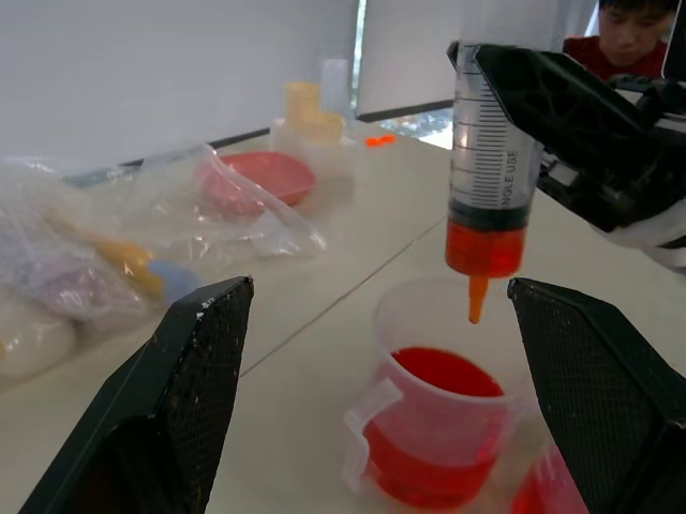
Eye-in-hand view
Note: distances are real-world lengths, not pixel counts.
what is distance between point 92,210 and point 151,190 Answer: 72 millimetres
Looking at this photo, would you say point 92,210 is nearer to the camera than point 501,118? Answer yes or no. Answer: No
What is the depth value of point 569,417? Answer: 76 millimetres
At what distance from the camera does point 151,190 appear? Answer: 446 millimetres
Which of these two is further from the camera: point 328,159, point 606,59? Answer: Point 606,59
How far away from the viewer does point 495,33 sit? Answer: 144 millimetres
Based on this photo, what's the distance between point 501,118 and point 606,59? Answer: 1108 millimetres
